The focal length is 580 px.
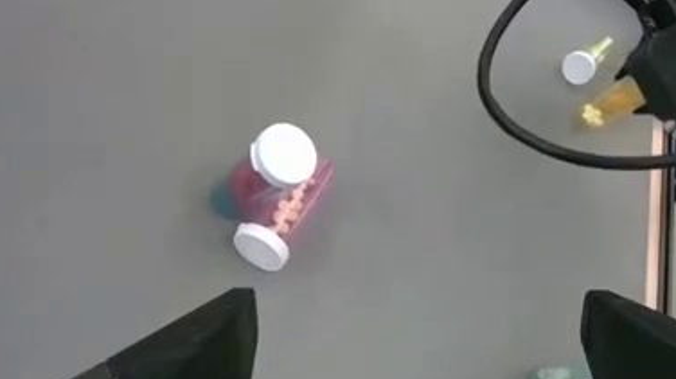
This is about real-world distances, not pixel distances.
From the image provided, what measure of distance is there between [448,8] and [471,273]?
193 mm

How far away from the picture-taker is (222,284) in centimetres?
27.3

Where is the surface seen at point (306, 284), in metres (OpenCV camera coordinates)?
(-0.015, 0.048, 0.294)

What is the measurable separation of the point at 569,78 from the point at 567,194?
10.7 cm

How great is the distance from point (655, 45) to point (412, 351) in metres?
0.207

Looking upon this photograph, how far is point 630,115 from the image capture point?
0.512 meters

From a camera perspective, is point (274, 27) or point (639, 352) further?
point (274, 27)

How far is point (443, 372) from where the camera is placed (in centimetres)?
32.1

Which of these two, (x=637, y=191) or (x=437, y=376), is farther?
(x=637, y=191)

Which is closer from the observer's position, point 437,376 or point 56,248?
point 56,248

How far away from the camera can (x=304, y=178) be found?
0.240 m

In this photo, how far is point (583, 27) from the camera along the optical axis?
512 millimetres

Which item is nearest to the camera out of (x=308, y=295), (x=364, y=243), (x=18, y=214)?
(x=18, y=214)

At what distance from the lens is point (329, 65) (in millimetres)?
346

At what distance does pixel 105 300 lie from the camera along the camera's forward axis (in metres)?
0.245

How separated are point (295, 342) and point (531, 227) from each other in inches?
7.84

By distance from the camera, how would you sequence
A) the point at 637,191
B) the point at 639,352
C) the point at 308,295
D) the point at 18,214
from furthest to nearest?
1. the point at 637,191
2. the point at 308,295
3. the point at 18,214
4. the point at 639,352

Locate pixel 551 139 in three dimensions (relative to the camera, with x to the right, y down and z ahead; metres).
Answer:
(0.163, -0.038, 0.439)

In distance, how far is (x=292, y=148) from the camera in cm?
24.1

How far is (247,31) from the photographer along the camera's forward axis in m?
0.323

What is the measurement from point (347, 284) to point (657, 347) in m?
0.233

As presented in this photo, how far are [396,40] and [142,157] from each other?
0.613 feet

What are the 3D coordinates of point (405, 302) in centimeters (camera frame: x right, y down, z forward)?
(3.8, 6.3, 32.2)
